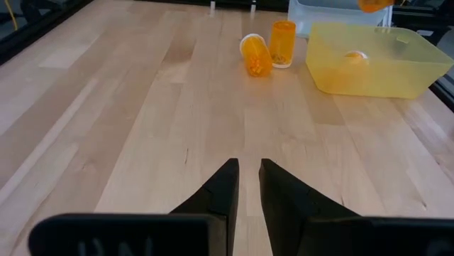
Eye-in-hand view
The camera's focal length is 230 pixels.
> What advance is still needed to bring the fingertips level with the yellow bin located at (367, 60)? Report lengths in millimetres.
~235mm
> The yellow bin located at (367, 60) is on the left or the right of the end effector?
right
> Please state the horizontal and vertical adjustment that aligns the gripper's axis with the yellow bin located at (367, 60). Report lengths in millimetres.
right: 182mm and up: 38mm
